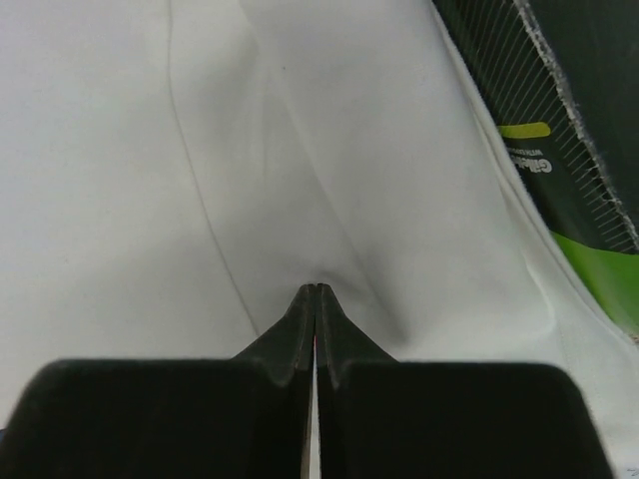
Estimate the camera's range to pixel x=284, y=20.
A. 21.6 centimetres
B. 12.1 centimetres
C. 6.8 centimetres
B
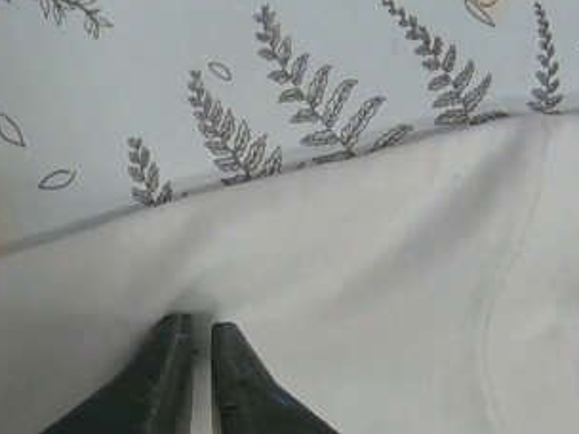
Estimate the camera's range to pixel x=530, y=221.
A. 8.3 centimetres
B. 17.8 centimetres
B
